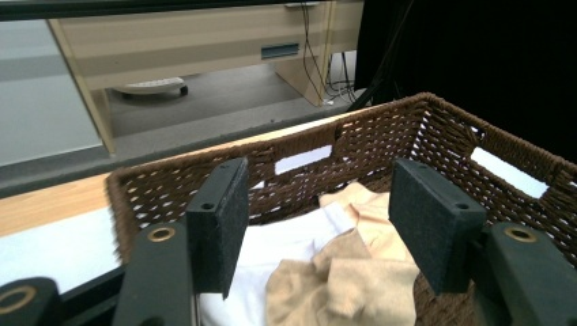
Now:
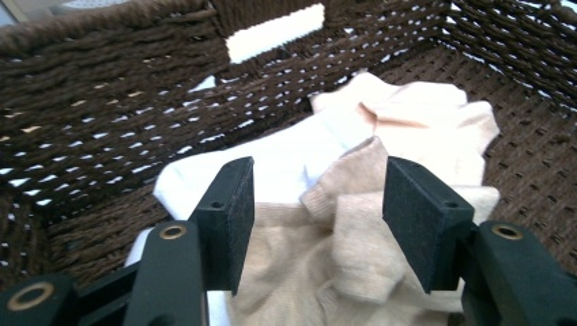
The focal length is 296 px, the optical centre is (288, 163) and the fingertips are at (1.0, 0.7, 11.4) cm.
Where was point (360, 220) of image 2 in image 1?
[342, 272]
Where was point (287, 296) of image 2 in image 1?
[299, 316]
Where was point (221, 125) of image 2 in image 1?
[261, 209]
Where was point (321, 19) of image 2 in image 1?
[329, 152]
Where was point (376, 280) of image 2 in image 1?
[349, 305]
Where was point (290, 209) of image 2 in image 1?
[305, 264]
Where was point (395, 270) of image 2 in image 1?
[359, 301]
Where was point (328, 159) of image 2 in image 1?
[327, 237]
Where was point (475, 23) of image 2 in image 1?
[428, 158]
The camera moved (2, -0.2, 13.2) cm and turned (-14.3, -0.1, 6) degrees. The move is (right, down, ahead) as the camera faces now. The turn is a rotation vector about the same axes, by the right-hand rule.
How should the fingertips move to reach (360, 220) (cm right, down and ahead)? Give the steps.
In image 1: (342, 272)
Lens distortion: small
With the camera's turn undone = (342, 272) rotated by (14.3, 0.1, -6) degrees = (346, 188)
Disparity in y = 188 - 220 = -32 px
Pixels from centre = 188 - 163 = 25 px
Depth = (focal length * move down - pixels from centre * move ahead) / disparity = (296 * (-0.2) - 25 * 13.2) / (-32) = (-59.2 - 330) / (-32) = -389.2 / (-32) = 12.2 cm
Right of the camera = (x - centre x) * depth / focal length = (360 - 288) * 12.2 / 296 = 3.0 cm
Down from the camera = (y - centre y) * depth / focal length = (220 - 163) * 12.2 / 296 = 2.3 cm
From the fingertips = (right, down, depth) - fingertips = (3.0, 2.3, 12.2) - (1.0, 0.7, 11.4) = (2.0, 1.6, 0.8) cm
Would closing now pinch that exact spot? no
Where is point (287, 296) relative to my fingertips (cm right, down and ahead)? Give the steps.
In image 1: (299, 316)
Lens distortion: small
With the camera's turn undone = (299, 316) rotated by (14.3, 0.1, -6) degrees = (309, 230)
Disparity in y = 230 - 296 = -66 px
Pixels from centre = 230 - 163 = 67 px
Depth = (focal length * move down - pixels from centre * move ahead) / disparity = (296 * (-0.2) - 67 * 13.2) / (-66) = (-59.2 - 884.4) / (-66) = -943.6 / (-66) = 14.3 cm
Right of the camera = (x - centre x) * depth / focal length = (287 - 288) * 14.3 / 296 = 0.0 cm
Down from the camera = (y - centre y) * depth / focal length = (296 - 163) * 14.3 / 296 = 6.4 cm
From the fingertips = (right, down, depth) - fingertips = (0.0, 6.4, 14.3) - (1.0, 0.7, 11.4) = (-1.0, 5.7, 2.9) cm
Would closing now pinch that exact spot? no
